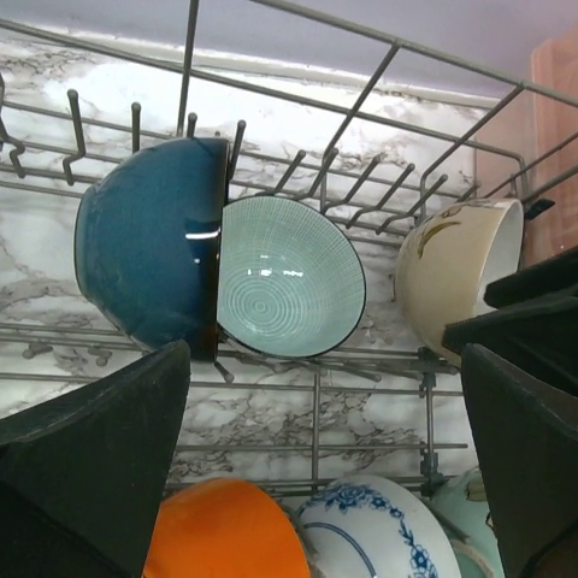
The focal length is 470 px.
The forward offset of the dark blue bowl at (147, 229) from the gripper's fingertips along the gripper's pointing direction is seven centimetres.
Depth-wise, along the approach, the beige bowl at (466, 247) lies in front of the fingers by eleven centimetres.
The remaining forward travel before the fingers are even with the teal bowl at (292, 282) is fourteen centimetres.
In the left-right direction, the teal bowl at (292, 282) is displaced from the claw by three centimetres left.
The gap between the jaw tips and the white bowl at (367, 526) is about fourteen centimetres.
